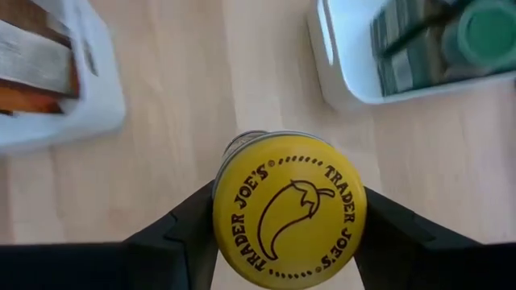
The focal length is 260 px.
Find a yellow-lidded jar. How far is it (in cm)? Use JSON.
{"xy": [291, 204], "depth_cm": 7.6}
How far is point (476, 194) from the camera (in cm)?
27.1
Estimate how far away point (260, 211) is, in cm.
7.6
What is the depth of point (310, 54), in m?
0.273
